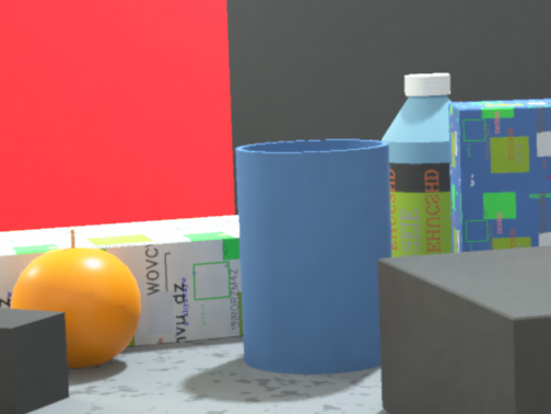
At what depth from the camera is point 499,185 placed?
33.93 inches

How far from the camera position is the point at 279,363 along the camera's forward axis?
793 millimetres

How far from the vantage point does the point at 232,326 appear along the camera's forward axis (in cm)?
88.9

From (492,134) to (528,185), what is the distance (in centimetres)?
3.5

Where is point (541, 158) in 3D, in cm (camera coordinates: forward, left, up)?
(86.0, -14.7, 2.7)

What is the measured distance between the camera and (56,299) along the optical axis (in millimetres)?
794

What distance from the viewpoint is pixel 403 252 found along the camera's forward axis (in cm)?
103.1

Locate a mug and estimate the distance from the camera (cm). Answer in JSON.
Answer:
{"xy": [313, 253], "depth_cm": 78.1}

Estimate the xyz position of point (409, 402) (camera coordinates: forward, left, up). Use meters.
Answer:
(0.673, -0.058, -0.085)

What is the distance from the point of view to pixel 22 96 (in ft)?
8.078

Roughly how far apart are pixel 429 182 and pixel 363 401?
1.029 ft

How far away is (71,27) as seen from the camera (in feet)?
7.946

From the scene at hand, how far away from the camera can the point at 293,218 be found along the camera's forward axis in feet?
2.561

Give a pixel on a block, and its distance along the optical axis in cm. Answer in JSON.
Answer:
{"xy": [4, 361], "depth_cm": 72.1}
